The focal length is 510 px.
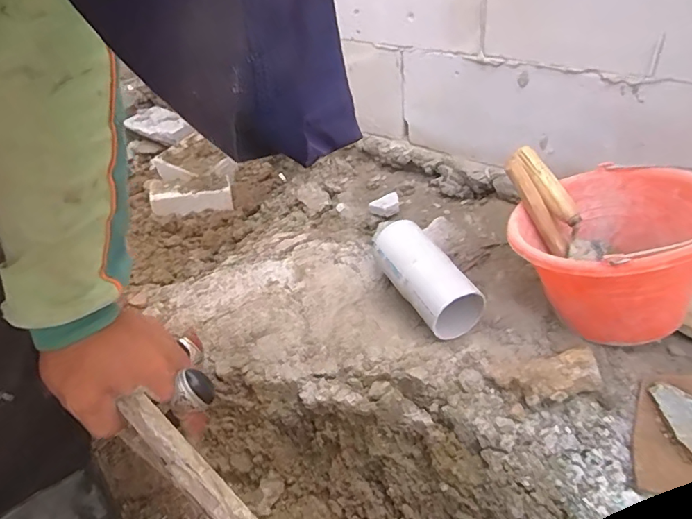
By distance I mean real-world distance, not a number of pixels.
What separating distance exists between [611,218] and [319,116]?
0.661 metres

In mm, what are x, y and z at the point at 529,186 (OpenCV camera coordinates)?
(257, -103, 714)

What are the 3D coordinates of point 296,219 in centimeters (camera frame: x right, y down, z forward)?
(-10.8, -8.6, 108.3)

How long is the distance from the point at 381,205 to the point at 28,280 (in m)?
0.744

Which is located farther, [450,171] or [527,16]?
[450,171]

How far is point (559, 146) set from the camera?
0.875 meters

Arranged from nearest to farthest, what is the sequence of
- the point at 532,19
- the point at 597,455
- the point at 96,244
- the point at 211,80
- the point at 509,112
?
the point at 211,80
the point at 96,244
the point at 597,455
the point at 532,19
the point at 509,112

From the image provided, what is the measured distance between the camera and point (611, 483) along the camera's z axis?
1.824 feet

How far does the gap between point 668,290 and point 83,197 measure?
60.1 centimetres

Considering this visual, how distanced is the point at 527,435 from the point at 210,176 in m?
0.986

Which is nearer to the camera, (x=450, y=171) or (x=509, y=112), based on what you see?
(x=509, y=112)

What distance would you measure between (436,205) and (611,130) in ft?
1.122

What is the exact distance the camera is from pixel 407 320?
81.2cm

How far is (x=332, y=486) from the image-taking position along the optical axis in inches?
29.13

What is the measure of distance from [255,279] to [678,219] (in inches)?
25.02

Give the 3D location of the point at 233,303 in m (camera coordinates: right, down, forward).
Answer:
(-0.188, 0.073, 0.843)

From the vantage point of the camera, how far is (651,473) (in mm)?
552

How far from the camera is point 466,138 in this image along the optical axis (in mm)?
983

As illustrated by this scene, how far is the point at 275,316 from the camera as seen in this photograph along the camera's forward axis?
2.658 feet

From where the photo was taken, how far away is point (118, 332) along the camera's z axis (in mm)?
382

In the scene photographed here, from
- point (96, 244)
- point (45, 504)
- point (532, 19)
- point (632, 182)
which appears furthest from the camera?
point (532, 19)

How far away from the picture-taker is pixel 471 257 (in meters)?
0.890

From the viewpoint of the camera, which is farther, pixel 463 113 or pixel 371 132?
pixel 371 132
